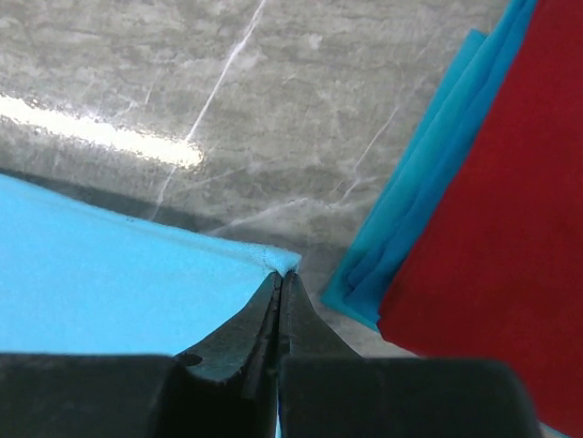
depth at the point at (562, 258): 18.6 cm
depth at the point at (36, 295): 24.9 cm
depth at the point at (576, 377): 19.0 cm
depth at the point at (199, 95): 24.4 cm
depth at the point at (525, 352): 19.0 cm
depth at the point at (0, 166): 24.6 cm
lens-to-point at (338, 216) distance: 24.9 cm
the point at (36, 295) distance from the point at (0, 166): 7.8 cm
